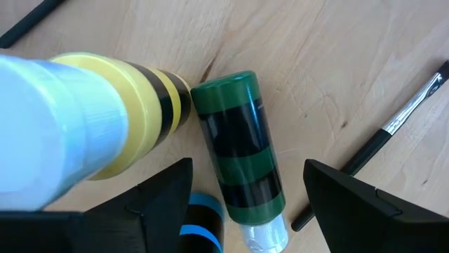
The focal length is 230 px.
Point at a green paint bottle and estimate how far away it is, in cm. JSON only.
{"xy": [240, 152], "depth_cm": 10.8}
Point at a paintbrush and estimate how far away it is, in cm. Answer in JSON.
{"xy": [393, 126], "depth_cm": 13.3}
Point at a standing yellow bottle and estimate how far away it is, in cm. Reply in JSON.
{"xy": [123, 123], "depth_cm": 5.7}
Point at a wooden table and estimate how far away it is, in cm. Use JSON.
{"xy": [330, 63], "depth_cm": 12.7}
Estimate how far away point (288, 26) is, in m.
0.122
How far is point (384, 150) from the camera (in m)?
0.141
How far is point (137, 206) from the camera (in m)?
0.061
